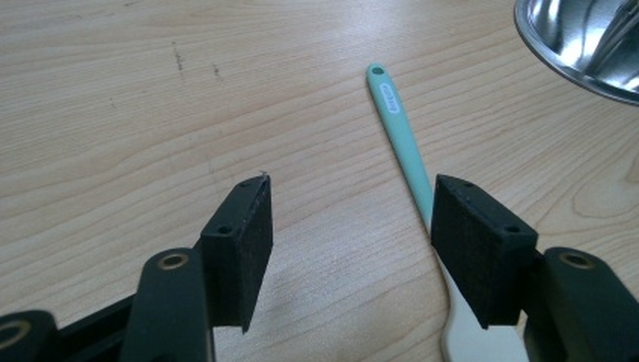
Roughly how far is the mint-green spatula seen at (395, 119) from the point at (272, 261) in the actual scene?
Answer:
10.3 cm
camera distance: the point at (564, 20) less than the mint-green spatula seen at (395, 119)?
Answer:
nope
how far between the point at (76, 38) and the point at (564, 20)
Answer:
34.9 cm
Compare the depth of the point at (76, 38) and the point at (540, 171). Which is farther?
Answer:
the point at (76, 38)
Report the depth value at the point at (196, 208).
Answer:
16.2 cm
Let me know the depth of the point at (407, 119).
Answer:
18.9 cm
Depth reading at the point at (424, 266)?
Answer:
15.2 cm
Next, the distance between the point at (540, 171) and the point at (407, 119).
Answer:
7.9 cm
